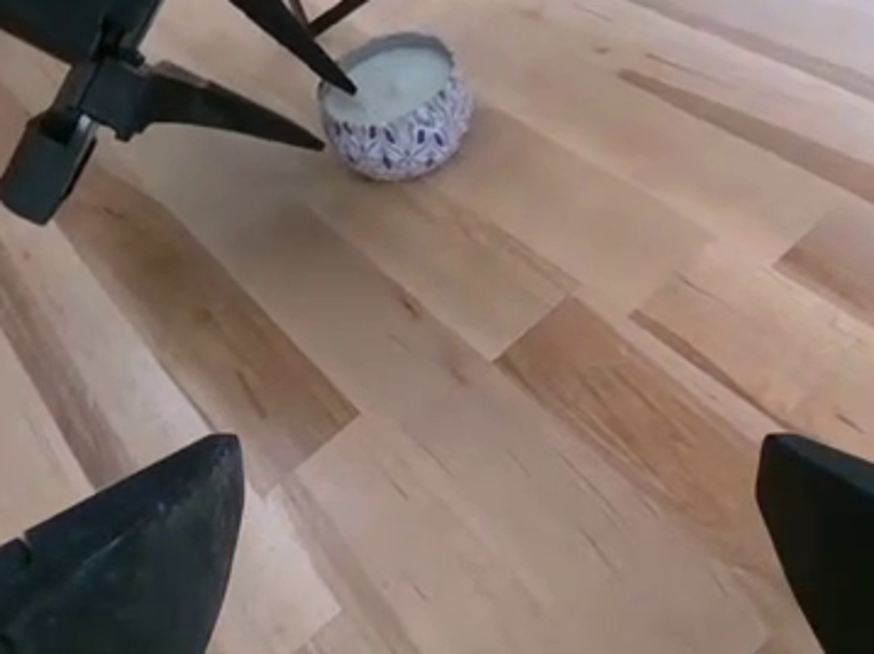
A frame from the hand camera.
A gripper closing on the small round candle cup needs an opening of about 6 cm.
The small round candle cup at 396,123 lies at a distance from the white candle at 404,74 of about 3 cm.
